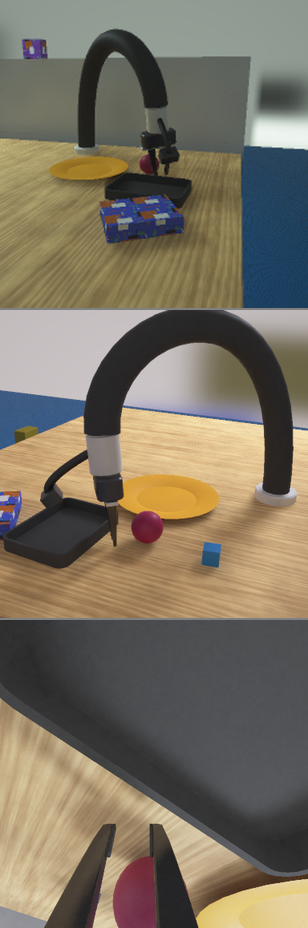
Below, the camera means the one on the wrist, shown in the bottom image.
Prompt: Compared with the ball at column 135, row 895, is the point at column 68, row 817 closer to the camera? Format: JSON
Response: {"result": false}

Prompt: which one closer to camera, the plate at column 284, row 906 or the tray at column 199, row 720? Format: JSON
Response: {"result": "tray"}

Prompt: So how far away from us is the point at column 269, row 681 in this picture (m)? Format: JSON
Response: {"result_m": 0.07}

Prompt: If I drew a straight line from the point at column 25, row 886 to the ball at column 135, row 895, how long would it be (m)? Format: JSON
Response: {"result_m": 0.20}

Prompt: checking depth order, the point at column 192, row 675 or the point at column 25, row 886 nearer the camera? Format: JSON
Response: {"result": "point at column 192, row 675"}

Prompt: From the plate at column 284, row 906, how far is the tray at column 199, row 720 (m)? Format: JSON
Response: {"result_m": 0.21}

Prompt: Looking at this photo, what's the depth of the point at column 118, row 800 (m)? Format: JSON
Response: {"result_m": 0.12}

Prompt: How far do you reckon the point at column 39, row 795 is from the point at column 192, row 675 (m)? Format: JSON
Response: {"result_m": 0.12}

